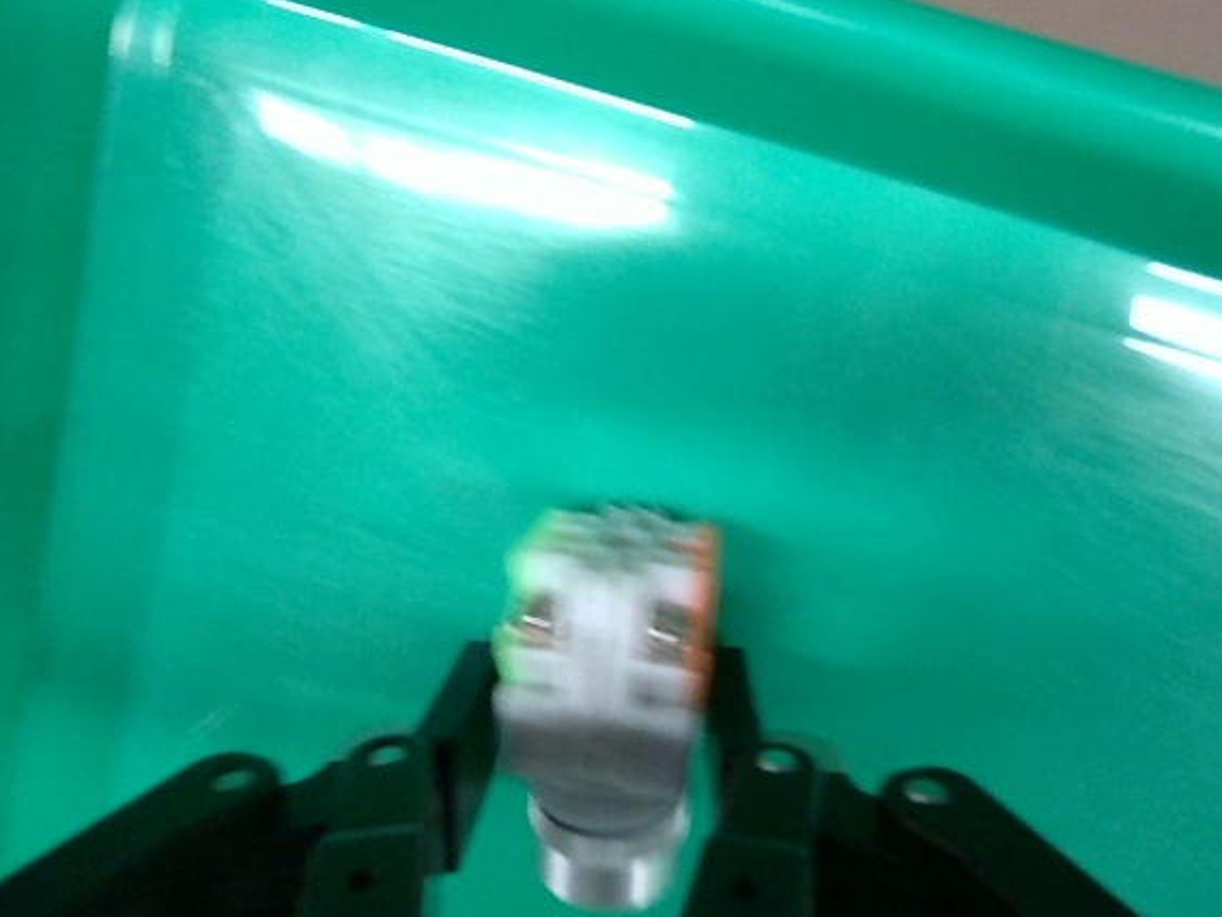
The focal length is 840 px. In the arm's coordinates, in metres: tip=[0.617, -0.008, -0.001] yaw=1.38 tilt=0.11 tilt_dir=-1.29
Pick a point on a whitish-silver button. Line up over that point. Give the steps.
Whitish-silver button: pixel (605, 627)
Where the gripper would land: (602, 725)
Error right in the image ≈ 0.007 m
Error up in the image ≈ 0.034 m
Image right, in the arm's axes = (cos(yaw), sin(yaw)) = (cos(1.38), sin(1.38)) = (0.190, 0.982)
Image up, in the arm's axes = (-sin(yaw), cos(yaw)) = (-0.982, 0.190)
Move = error right × image right + error up × image up = 0.007 × (0.190, 0.982) + 0.034 × (-0.982, 0.190) = (-0.032, 0.013) m
Target = tip + move = (0.617, -0.008) + (-0.032, 0.013) = (0.585, 0.005) m
Length of the move = √((-0.032)² + 0.013²) = 0.035 m
Lined up to begin with (within 0.02 m)? 0.035 ≥ 0.02, so no
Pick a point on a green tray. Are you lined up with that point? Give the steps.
Green tray: pixel (605, 272)
Where the gripper would land: (602, 725)
Error right in the image ≈ 0.003 m
Error up in the image ≈ 0.088 m
Image right, in the arm's axes = (cos(yaw), sin(yaw)) = (cos(1.38), sin(1.38)) = (0.190, 0.982)
Image up, in the arm's axes = (-sin(yaw), cos(yaw)) = (-0.982, 0.190)
Move = error right × image right + error up × image up = 0.003 × (0.190, 0.982) + 0.088 × (-0.982, 0.190) = (-0.086, 0.020) m
Target = tip + move = (0.617, -0.008) + (-0.086, 0.020) = (0.531, 0.012) m
Length of the move = √((-0.086)² + 0.020²) = 0.088 m
Lined up (within 0.02 m)? 0.088 ≥ 0.02, so no
